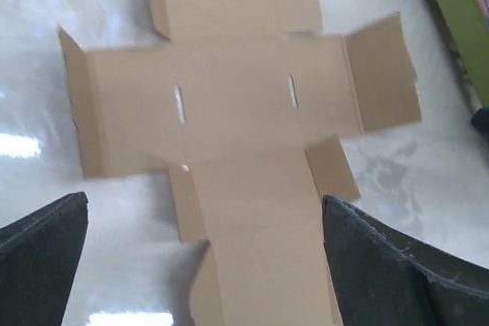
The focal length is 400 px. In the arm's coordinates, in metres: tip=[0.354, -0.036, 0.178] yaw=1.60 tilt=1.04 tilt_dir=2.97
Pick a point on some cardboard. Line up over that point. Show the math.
Cardboard: at (240, 106)
Where the gripper would land: (139, 203)
Error right in the picture: about 0.080 m
Error up in the picture: about 0.082 m
Picture right, in the arm's axes = (cos(yaw), sin(yaw)) = (cos(1.60), sin(1.60)) = (-0.029, 1.000)
Picture up, in the arm's axes = (-sin(yaw), cos(yaw)) = (-1.000, -0.029)
Move = error right * picture right + error up * picture up = 0.080 * (-0.029, 1.000) + 0.082 * (-1.000, -0.029) = (-0.084, 0.078) m
Target = tip + move = (0.354, -0.036) + (-0.084, 0.078) = (0.270, 0.042) m
Length of the move = sqrt((-0.084)^2 + 0.078^2) = 0.115 m
Lined up already (within 0.02 m)? 0.115 >= 0.02, so no
